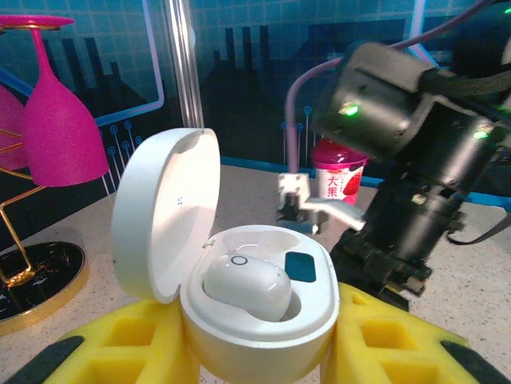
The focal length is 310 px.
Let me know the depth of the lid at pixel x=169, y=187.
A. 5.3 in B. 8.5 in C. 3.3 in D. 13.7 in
C. 3.3 in
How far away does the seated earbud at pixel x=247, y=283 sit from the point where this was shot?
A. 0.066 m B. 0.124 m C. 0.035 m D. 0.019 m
A. 0.066 m
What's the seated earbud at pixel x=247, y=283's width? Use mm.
11 mm
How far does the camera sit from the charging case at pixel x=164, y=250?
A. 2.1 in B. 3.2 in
B. 3.2 in
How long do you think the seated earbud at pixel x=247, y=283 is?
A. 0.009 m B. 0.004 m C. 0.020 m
C. 0.020 m
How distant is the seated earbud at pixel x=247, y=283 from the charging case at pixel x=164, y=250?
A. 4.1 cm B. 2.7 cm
B. 2.7 cm
